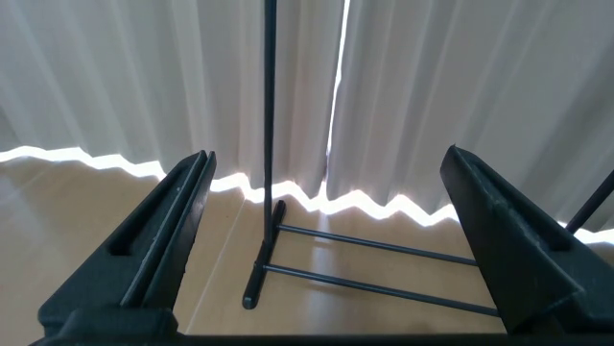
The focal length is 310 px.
- Estimate the true distance between pixel (75, 89) and pixel (542, 89). Roughly is fine.
- 148 cm
- Estimate the true distance between pixel (291, 228) and pixel (480, 327). Roughly is fine.
- 61 cm
- Estimate the true distance between pixel (413, 165) and pixel (295, 266). Roughly is fine.
- 51 cm
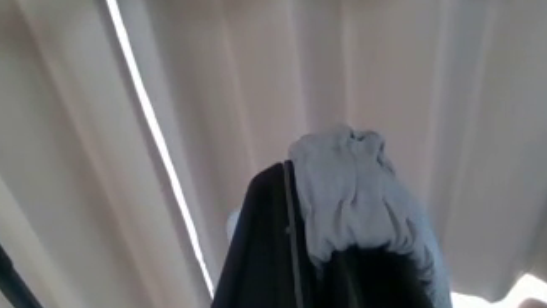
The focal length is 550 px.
- Estimate the true distance between pixel (268, 68) and pixel (541, 116). Roughly is fine.
- 42 cm
- Estimate the true distance between pixel (91, 46) and pixel (362, 51). Roughly is fine.
- 34 cm
- Estimate the true distance between pixel (27, 209) and pixel (392, 106). Roughly is fine.
- 55 cm
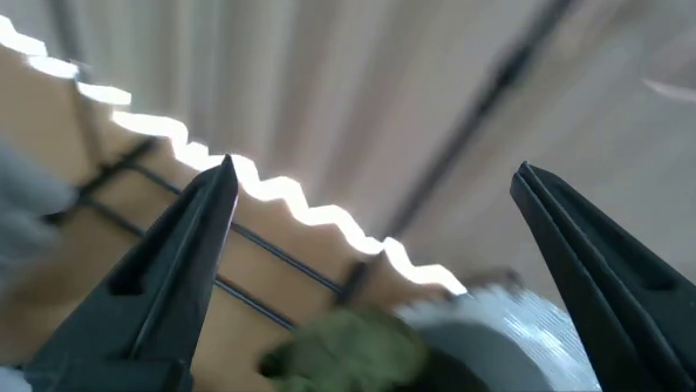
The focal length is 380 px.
- Estimate the true distance between pixel (237, 340) and pixel (137, 78). Roughly is fine.
- 78 cm
- Estimate the true distance between pixel (294, 259) and pixel (58, 148). Roughly is fine.
- 69 cm
- Estimate the true distance between pixel (362, 89) and pixel (357, 9). Roughly is fine.
- 18 cm
